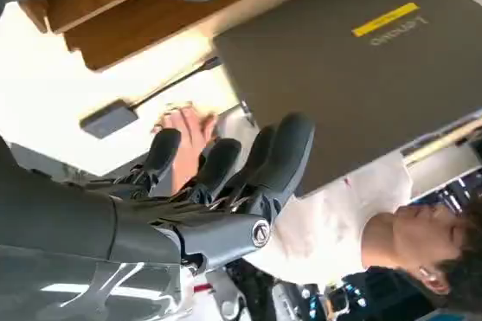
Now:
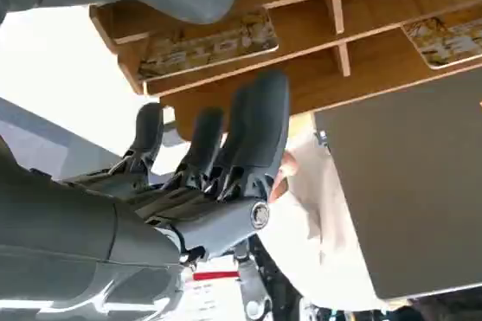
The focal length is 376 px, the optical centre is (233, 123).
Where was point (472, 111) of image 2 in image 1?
[348, 38]
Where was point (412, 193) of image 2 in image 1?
[311, 110]
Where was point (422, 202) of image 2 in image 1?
[320, 115]
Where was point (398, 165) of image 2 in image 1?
[297, 92]
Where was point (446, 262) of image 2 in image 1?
[344, 154]
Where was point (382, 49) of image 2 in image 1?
out of view
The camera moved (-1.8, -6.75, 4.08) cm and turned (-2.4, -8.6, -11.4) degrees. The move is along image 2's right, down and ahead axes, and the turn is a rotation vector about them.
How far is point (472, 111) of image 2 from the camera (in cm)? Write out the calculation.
Same point in image 1: (348, 38)
Lens distortion: small
With the camera's turn undone = (348, 38) rotated by (2.4, 8.6, 11.4) degrees = (432, 48)
Disparity in y = 48 − 111 = -63 px
Pixels from centre = 48 − 123 = -75 px
Depth = (focal length × move down − pixels from centre × move ahead) / disparity = (376 × (-6.75) − (-75) × 4.08) / (-63) = (-2538 − (-306)) / (-63) = -2232 / (-63) = 35.4 cm
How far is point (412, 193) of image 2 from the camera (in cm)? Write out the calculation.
Same point in image 1: (311, 110)
Lens distortion: small
With the camera's turn undone = (311, 110) rotated by (2.4, 8.6, 11.4) degrees = (375, 116)
Disparity in y = 116 − 193 = -77 px
Pixels from centre = 116 − 123 = -7 px
Depth = (focal length × move down − pixels from centre × move ahead) / disparity = (376 × (-6.75) − (-7) × 4.08) / (-77) = (-2538 − (-28.56)) / (-77) = -2509.44 / (-77) = 32.6 cm
